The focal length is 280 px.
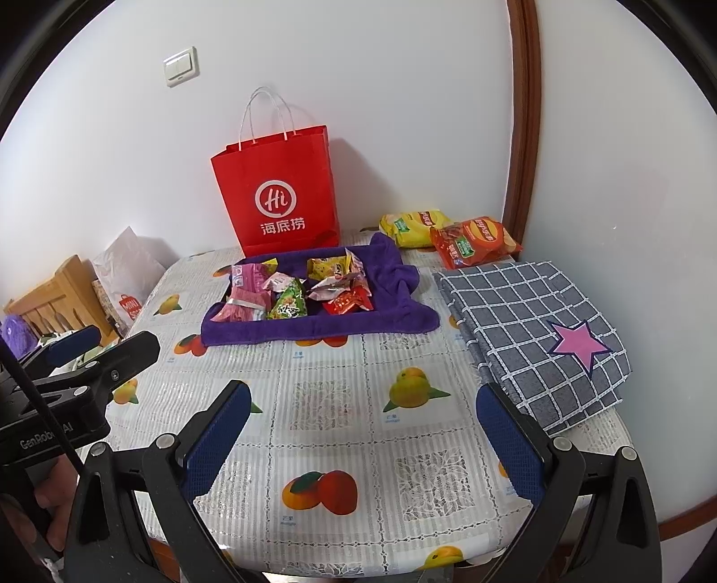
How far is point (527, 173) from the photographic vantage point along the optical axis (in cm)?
56.0

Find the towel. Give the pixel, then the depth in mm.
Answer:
[323,328], 411 mm

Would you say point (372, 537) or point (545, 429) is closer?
point (372, 537)

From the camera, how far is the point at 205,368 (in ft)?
1.26

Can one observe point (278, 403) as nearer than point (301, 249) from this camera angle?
Yes

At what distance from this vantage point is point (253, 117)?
0.48 meters

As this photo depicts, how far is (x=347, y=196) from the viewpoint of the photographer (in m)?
0.64

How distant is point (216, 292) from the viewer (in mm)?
540

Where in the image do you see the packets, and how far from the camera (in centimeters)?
(296, 287), 43.1 centimeters

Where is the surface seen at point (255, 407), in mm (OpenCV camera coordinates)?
(-147, 138, 334)

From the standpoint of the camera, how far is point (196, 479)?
6.1 centimetres

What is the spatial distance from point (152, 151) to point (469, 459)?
0.90 meters

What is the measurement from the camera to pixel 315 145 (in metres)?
0.44

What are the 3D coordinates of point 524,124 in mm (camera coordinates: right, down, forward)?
(394, -444, 485)

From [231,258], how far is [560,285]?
758mm

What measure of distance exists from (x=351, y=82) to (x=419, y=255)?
0.42 metres

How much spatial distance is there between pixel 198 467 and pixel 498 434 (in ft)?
0.35

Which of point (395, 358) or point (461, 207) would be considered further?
point (461, 207)

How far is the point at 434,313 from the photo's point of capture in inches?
16.76
